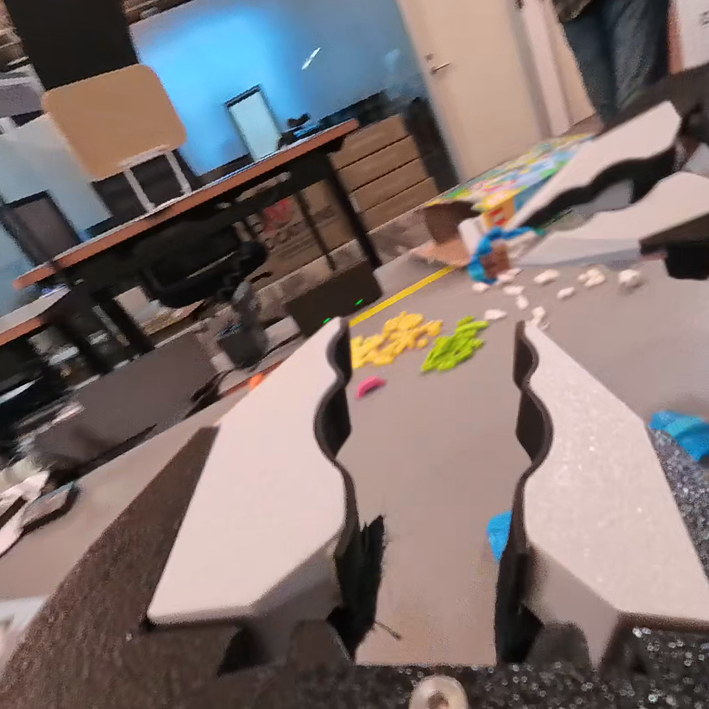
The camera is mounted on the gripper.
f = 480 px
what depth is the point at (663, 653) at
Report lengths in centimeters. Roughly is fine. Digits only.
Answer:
5
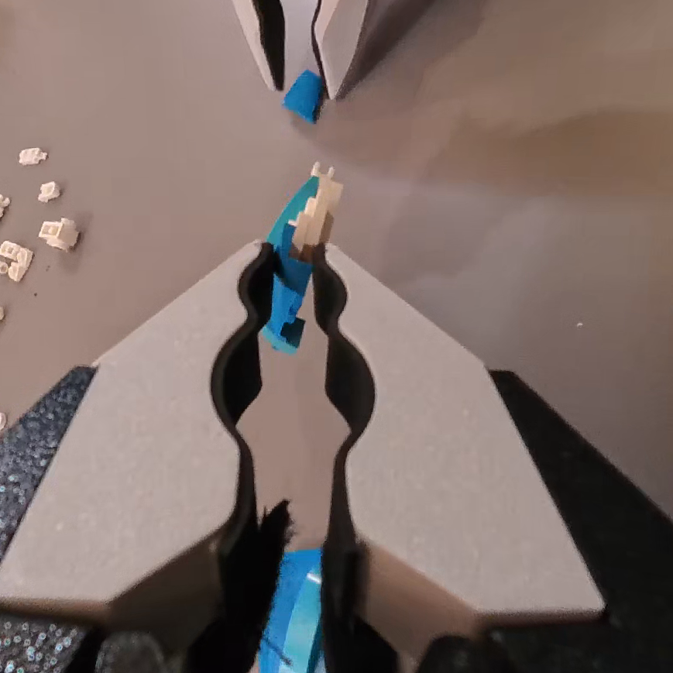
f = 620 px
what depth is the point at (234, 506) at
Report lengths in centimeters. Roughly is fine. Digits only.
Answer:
7
